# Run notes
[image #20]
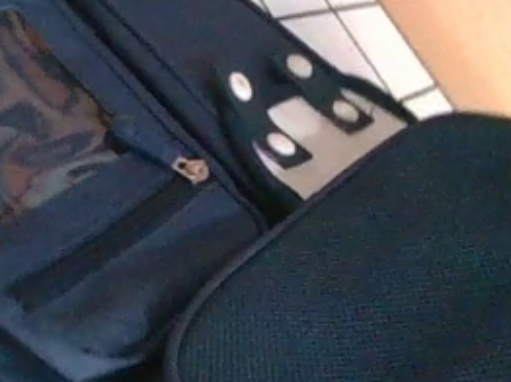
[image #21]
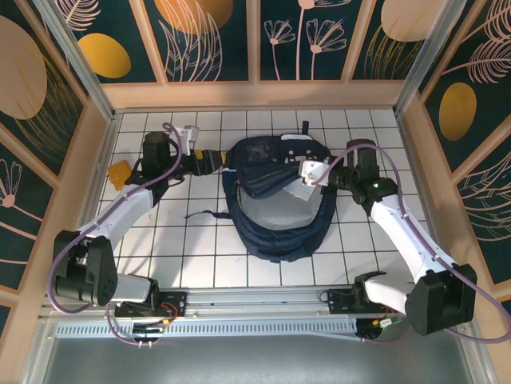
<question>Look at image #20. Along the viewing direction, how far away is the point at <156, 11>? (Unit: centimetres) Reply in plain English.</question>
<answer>From the lens, the point at <156, 11> is about 36.4 cm away.</answer>
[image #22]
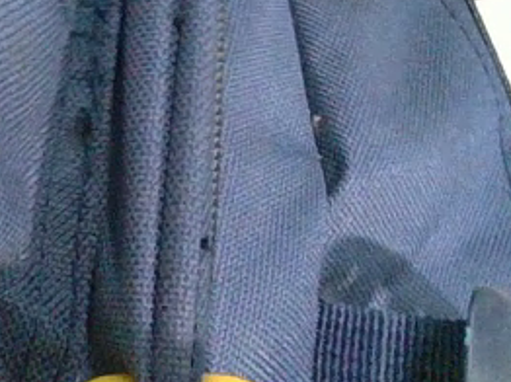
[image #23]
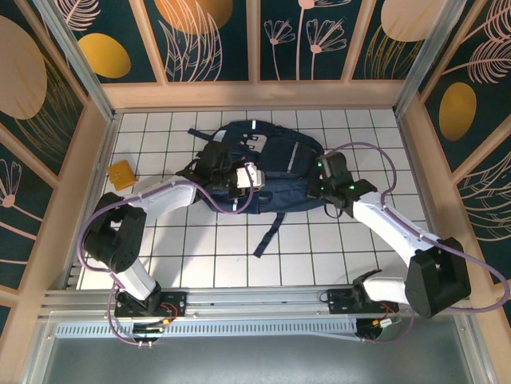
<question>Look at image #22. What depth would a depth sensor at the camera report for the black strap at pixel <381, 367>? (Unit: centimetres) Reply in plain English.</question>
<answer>The black strap at pixel <381, 367> is at a depth of 11.4 cm.</answer>
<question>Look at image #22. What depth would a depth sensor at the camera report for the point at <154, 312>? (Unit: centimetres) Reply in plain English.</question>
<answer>From the look of it, the point at <154, 312> is 8.7 cm from the camera.</answer>
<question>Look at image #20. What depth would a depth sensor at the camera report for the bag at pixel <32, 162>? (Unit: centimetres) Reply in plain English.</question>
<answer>Along the camera's viewing axis, the bag at pixel <32, 162> is 27.2 cm out.</answer>
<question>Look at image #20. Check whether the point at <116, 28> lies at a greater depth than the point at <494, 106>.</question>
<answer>nope</answer>
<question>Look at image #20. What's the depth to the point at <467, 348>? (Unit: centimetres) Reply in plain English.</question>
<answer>From the lens, the point at <467, 348> is about 23.8 cm away.</answer>
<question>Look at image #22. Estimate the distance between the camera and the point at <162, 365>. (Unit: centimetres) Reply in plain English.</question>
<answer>Looking through the camera, the point at <162, 365> is about 8.5 cm away.</answer>
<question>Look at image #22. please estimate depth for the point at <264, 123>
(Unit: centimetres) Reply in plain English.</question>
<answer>Measured from the camera, the point at <264, 123> is 12.3 cm away.</answer>
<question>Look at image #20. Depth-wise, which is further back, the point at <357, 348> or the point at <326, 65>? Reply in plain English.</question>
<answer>Of the two, the point at <357, 348> and the point at <326, 65>, the farther is the point at <326, 65>.</answer>
